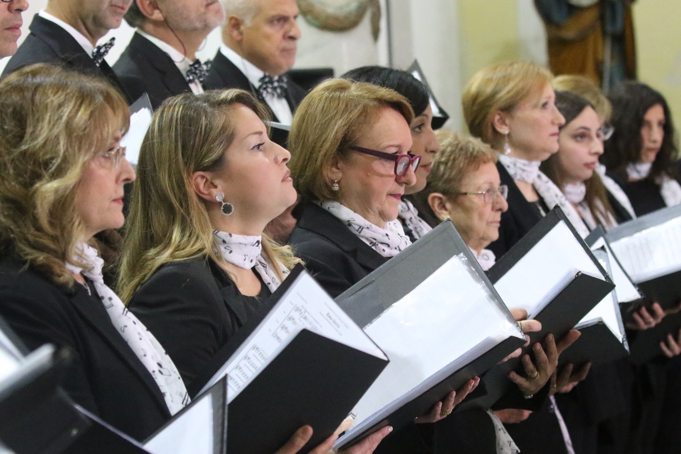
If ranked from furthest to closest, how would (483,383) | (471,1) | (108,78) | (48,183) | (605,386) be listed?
(471,1) > (605,386) > (108,78) > (483,383) > (48,183)

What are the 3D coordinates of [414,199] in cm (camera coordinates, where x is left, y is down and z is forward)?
(-24, -9, 665)

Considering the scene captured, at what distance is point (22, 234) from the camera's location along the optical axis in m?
3.35

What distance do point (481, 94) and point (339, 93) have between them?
2.32m

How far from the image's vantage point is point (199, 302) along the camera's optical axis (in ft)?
13.1

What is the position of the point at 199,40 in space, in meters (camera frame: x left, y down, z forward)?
(0.53, -0.70, 7.55)

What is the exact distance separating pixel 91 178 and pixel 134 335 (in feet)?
0.95

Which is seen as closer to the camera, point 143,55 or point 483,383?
point 483,383

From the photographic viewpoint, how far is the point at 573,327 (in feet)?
17.5

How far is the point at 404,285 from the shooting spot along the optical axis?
4190 mm

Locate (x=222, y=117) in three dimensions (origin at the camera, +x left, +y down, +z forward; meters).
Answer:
(0.26, -0.25, 4.53)

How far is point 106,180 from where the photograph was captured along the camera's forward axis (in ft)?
11.7

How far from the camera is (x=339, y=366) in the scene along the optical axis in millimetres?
3219

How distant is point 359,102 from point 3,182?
7.28 ft

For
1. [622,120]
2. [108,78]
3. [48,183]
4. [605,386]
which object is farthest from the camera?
[622,120]

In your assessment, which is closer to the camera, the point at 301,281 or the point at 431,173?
the point at 301,281

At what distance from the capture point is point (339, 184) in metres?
5.50

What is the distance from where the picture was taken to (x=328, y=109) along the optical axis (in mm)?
5538

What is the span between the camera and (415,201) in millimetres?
6645

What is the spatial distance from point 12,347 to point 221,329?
5.40 feet

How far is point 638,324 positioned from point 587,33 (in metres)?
9.06

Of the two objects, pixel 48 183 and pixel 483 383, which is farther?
pixel 483 383

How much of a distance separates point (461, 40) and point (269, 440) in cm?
1375
